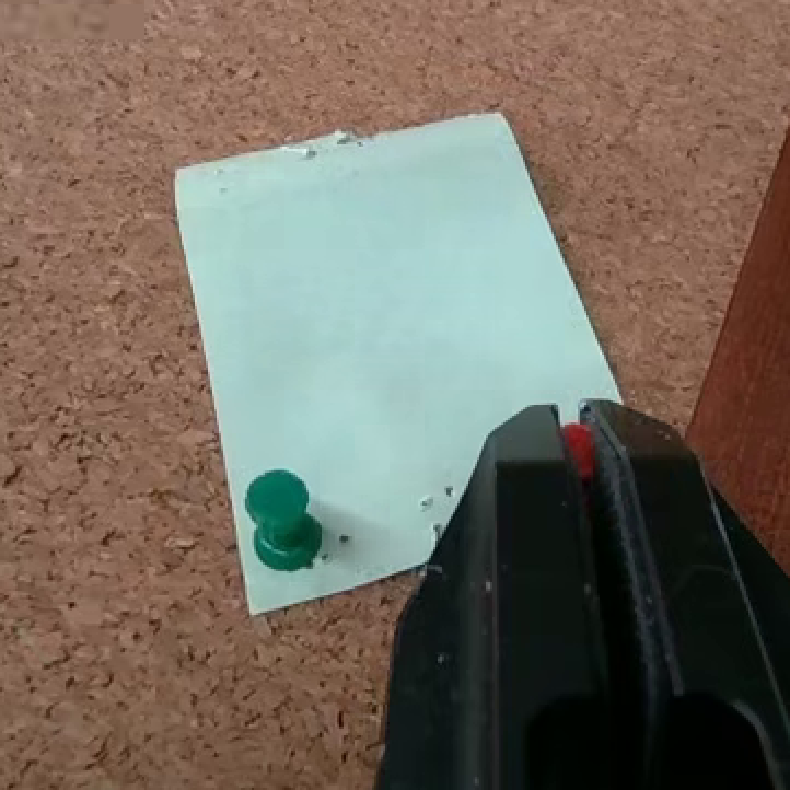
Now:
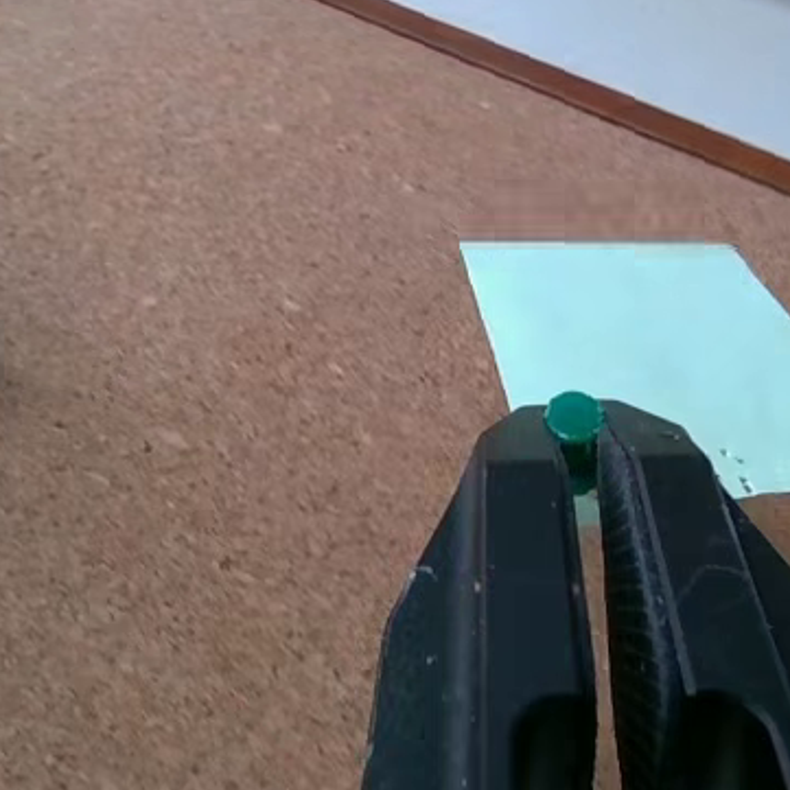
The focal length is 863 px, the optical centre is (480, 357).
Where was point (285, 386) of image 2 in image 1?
out of view
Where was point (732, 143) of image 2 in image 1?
out of view
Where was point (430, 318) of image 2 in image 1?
[116, 11]
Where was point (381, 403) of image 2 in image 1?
[42, 125]
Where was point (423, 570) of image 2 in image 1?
on the gripper
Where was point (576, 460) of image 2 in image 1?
on the gripper
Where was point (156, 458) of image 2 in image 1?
out of view
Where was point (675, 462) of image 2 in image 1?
on the gripper
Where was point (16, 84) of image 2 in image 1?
out of view
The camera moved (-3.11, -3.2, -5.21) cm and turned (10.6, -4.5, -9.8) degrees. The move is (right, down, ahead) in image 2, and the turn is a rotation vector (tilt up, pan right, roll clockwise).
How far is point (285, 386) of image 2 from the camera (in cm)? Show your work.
Same point in image 1: out of view, so can't triangulate
Estimated depth ≈ 19.9 cm
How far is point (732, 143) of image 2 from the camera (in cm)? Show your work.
Same point in image 1: out of view, so can't triangulate
Estimated depth ≈ 29.0 cm
